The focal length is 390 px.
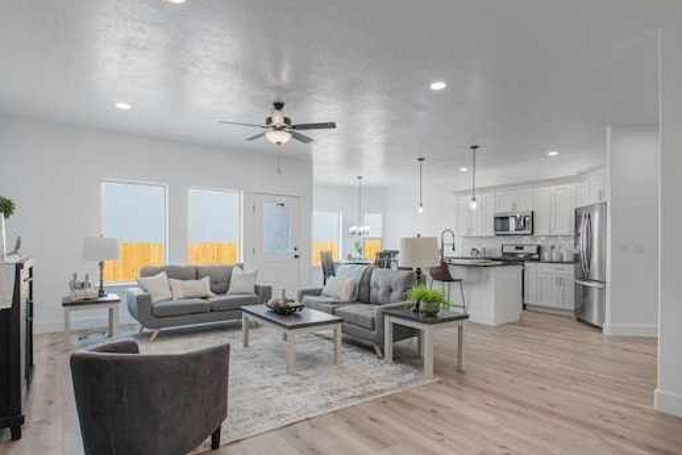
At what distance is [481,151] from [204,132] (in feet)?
14.3

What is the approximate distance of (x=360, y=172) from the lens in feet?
28.3

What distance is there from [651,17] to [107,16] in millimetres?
3749

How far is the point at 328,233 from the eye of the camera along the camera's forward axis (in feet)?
34.8

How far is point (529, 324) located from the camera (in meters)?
6.09

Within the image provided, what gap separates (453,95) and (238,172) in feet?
13.4

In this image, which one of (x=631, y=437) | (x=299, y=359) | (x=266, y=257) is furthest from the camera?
(x=266, y=257)

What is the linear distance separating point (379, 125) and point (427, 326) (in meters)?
2.79

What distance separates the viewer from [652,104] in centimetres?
438

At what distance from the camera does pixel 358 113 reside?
476 centimetres

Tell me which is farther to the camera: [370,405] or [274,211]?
[274,211]

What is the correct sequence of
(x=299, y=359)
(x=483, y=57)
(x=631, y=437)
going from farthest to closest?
(x=299, y=359), (x=483, y=57), (x=631, y=437)

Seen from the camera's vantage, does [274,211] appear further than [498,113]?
Yes

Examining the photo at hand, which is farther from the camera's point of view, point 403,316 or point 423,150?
point 423,150

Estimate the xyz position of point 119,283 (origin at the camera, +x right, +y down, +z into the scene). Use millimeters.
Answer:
(-3311, 846, 5905)

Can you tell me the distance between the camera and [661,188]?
290 cm

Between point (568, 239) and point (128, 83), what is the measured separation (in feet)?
26.0

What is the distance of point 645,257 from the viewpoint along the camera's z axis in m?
5.03

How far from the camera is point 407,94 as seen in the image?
13.6 ft

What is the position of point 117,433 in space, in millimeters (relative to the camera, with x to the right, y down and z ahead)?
(-1061, 983, 1848)

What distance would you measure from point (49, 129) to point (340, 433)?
555 cm

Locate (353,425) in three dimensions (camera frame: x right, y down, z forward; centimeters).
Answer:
(9, 136, 263)

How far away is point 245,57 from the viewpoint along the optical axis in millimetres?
3363
